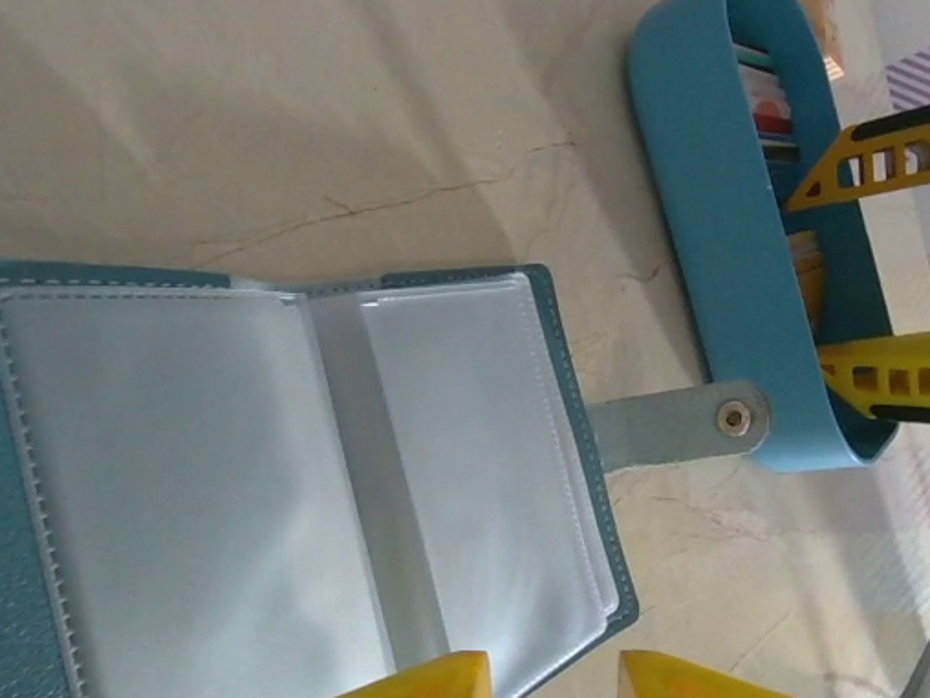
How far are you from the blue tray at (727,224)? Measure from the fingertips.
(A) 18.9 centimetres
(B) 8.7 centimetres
(A)
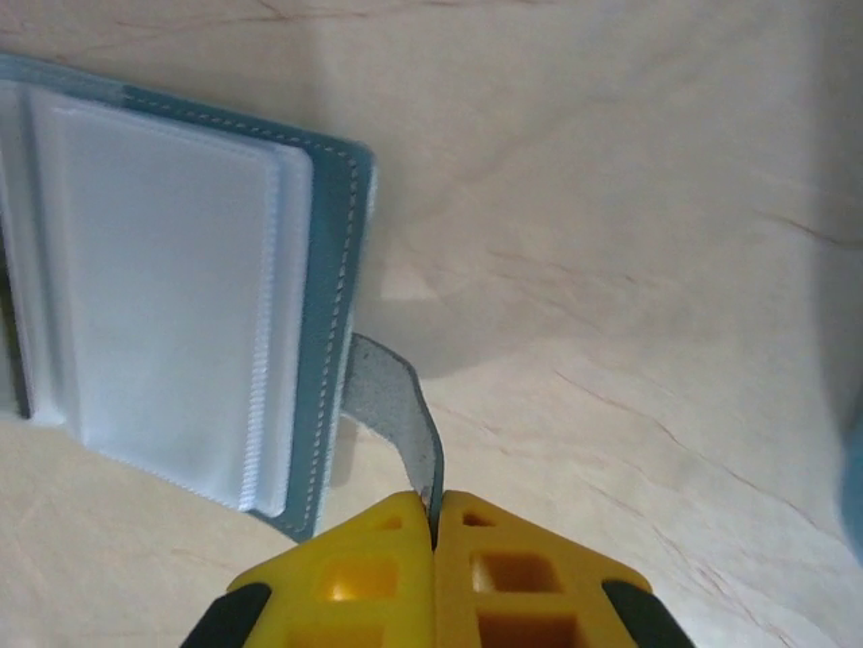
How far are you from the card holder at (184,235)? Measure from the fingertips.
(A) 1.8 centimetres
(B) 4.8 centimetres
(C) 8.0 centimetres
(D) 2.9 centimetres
(C)
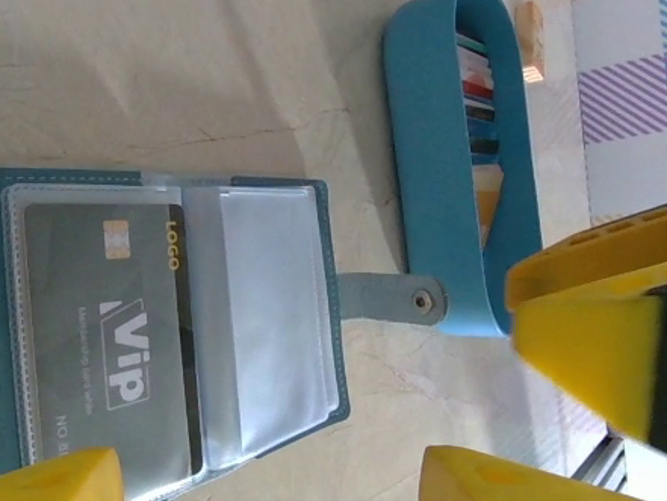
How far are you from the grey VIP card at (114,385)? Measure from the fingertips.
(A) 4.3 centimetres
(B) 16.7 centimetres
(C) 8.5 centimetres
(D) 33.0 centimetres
(C)
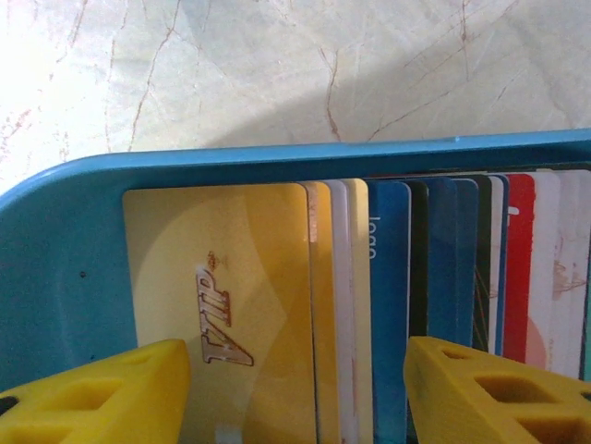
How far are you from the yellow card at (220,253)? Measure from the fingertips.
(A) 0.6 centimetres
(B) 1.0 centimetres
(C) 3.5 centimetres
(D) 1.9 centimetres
(C)
